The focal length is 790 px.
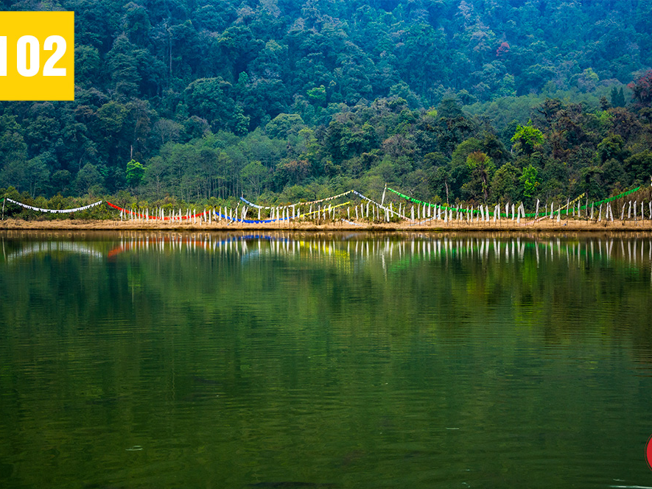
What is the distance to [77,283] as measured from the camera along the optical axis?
20901mm

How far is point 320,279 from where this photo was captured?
2177 cm

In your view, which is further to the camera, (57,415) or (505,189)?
(505,189)

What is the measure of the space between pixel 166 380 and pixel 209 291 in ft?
30.5

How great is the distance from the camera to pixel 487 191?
58.5 metres

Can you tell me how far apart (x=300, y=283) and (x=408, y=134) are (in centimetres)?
5964

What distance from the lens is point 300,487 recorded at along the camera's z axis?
679cm

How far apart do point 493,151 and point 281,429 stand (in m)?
60.3

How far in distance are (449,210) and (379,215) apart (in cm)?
486

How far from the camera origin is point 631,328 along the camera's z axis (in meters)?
13.7

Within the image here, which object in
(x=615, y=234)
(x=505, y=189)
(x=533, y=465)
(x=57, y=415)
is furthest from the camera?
(x=505, y=189)

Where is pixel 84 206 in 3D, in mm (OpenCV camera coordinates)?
(-18669, -2933, 61481)

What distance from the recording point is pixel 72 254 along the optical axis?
106 ft

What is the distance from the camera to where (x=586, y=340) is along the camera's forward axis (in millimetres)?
12622

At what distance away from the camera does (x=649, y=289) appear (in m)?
18.9

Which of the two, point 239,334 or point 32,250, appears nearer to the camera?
point 239,334

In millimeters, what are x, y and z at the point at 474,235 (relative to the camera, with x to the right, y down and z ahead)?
(8883, -550, 47019)

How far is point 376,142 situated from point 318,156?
6.03 meters

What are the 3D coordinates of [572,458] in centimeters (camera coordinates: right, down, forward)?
(232, 202, 741)

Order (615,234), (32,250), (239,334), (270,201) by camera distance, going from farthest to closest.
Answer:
(270,201) → (615,234) → (32,250) → (239,334)

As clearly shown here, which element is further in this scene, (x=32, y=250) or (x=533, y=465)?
(x=32, y=250)

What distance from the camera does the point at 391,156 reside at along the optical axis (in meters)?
75.0

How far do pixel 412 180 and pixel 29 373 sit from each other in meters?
59.4
